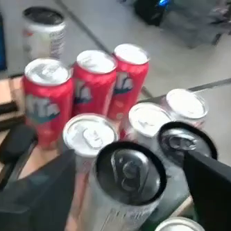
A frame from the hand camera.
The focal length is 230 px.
The tall silver can located at (126,183): still ahead of the fingertips after they advance 1.4 cm in the direction they face? (Y/N)
Y

the move, not forward, that aims the claw at the tall silver can located at (126,183)? Measure in centimetres. Roughly is fine.
0 cm to the left and 4 cm down to line up with the tall silver can located at (126,183).

